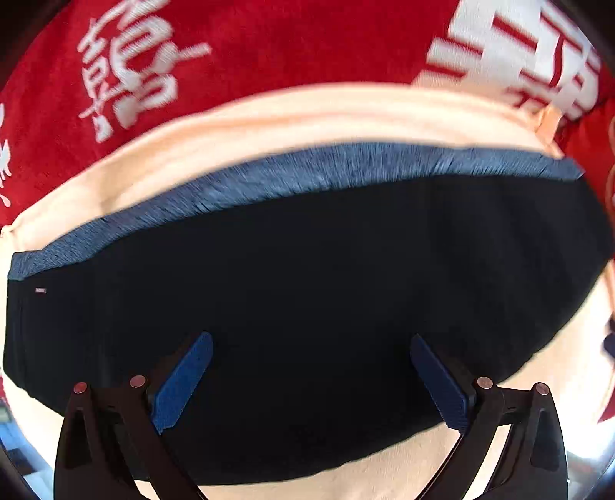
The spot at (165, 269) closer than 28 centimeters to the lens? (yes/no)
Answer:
Yes.
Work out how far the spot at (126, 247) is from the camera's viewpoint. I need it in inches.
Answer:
The camera is 5.5 inches from the spot at (126, 247).
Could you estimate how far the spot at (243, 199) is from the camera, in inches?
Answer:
Depth: 5.4 inches.
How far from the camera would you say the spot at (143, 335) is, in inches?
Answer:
4.7 inches or so.
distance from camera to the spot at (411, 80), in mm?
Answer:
Roughly 149 millimeters.
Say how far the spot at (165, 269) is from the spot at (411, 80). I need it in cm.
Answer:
It comes to 24.6 centimeters.
